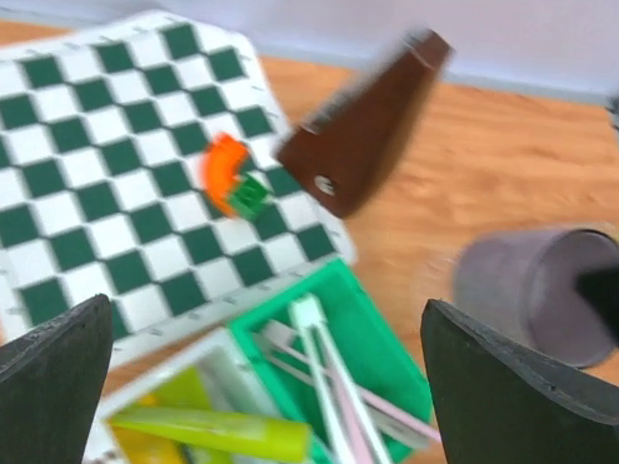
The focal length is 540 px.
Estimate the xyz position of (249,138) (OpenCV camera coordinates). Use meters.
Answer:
(-0.065, -0.100, 0.577)

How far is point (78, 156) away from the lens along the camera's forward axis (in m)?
0.50

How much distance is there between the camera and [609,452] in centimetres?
7.0

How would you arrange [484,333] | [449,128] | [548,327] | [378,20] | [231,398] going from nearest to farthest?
1. [484,333]
2. [548,327]
3. [231,398]
4. [378,20]
5. [449,128]

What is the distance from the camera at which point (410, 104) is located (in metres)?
0.46

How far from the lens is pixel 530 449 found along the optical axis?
0.09m

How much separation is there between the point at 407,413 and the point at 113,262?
0.951ft

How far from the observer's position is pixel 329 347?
0.47 metres

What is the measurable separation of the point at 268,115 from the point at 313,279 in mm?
225

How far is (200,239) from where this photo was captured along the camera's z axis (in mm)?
514

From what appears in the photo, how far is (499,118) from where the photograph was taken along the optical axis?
0.73 metres

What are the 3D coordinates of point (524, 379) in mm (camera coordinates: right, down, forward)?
(36, 25, 92)

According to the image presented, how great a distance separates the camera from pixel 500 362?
101mm

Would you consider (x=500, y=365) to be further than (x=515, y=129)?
No

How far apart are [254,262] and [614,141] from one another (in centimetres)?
57.7

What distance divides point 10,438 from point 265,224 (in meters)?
0.46

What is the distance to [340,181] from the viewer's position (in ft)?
1.77

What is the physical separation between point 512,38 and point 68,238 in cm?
57.8

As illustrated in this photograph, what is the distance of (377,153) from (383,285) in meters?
0.15

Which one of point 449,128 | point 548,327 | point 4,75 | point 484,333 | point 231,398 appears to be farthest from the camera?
point 449,128

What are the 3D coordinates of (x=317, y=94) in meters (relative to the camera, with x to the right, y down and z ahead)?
(0.007, -0.160, 0.635)

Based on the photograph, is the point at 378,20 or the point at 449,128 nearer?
the point at 378,20

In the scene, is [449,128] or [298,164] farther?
[449,128]
